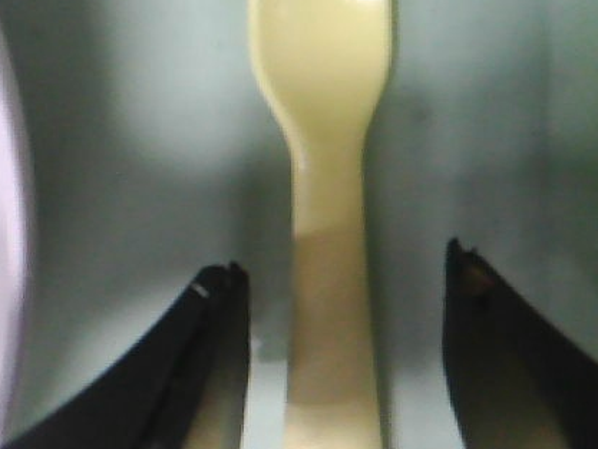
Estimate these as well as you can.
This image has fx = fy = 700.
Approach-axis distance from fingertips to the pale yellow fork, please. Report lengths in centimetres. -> 2.4
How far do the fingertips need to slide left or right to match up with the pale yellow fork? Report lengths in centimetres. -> left 0.5
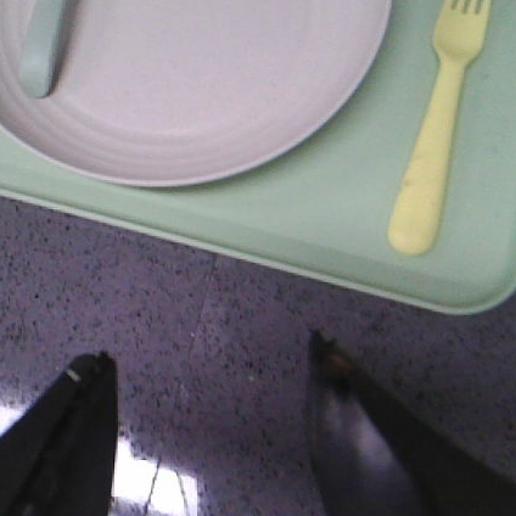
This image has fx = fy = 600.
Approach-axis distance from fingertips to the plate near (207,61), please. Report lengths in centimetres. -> 23.4
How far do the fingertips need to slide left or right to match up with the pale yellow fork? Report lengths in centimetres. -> right 13.4
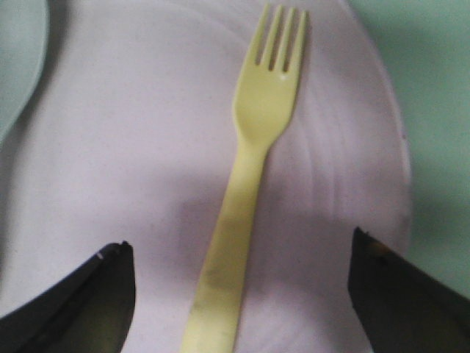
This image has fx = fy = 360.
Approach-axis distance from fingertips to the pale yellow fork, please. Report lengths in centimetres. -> 6.0
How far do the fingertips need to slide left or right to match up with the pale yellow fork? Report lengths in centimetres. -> right 1.2
